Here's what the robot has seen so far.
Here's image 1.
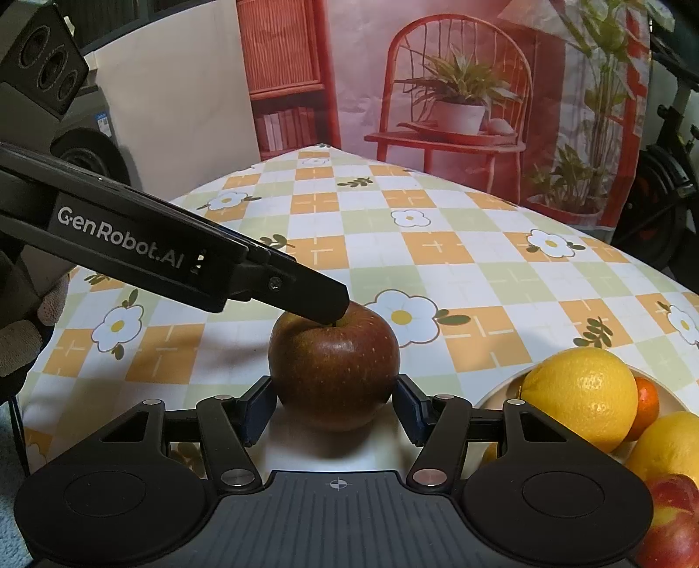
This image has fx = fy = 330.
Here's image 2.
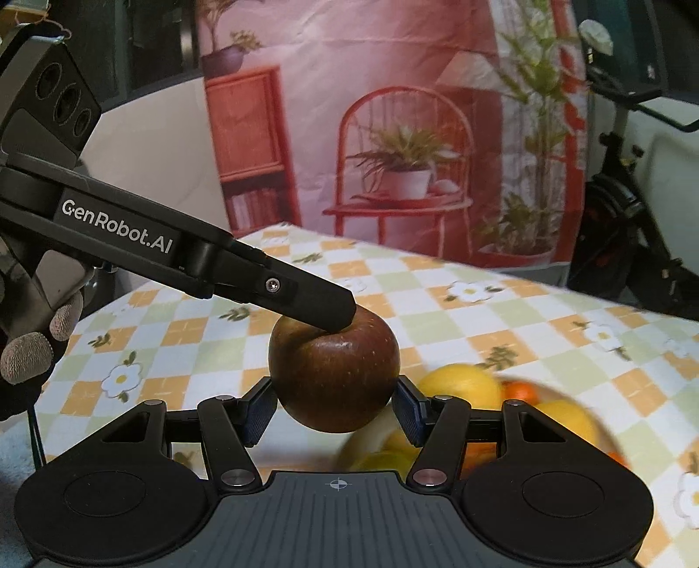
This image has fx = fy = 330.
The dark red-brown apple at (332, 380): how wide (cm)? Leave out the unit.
5.2
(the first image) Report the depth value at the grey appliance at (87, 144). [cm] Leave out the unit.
76.1
